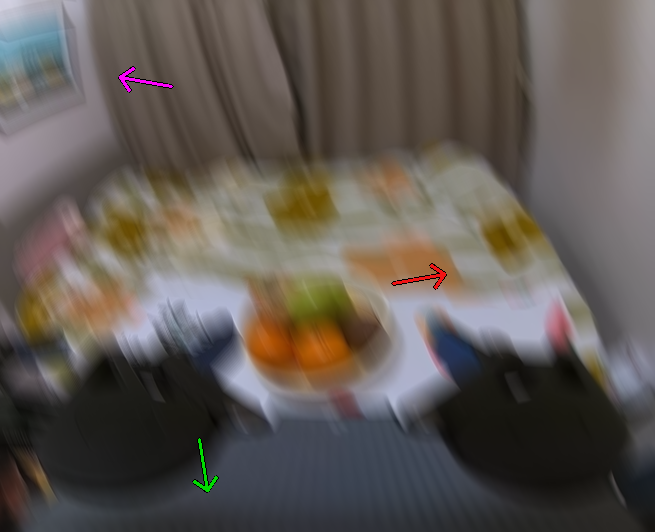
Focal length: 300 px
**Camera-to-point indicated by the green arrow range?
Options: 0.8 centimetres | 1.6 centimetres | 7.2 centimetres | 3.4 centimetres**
3.4 centimetres

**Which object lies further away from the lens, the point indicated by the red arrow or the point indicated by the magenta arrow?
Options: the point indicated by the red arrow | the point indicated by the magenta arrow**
the point indicated by the magenta arrow

